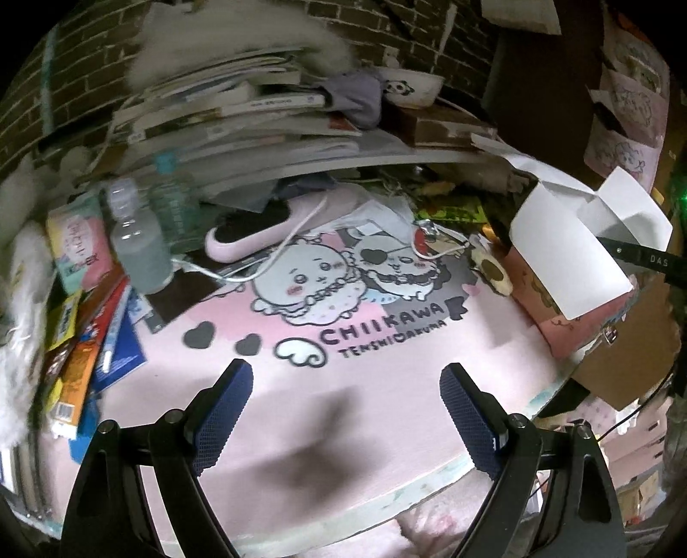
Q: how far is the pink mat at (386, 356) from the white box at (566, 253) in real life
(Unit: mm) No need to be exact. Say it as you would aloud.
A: One hundred eighty-nine millimetres.
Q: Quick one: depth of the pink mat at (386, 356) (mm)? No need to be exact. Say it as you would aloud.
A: Two hundred three millimetres.
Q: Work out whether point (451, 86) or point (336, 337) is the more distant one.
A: Point (451, 86).
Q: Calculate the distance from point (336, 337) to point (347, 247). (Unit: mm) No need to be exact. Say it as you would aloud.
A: One hundred seventeen millimetres.
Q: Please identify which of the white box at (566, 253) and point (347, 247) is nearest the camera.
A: The white box at (566, 253).
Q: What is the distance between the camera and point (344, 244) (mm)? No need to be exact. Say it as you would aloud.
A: Two hundred ninety-four millimetres.
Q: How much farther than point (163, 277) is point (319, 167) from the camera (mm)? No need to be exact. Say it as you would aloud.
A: Seventy millimetres.
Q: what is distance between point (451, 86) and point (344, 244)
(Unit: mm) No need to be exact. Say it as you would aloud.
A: Six hundred seventy-one millimetres.
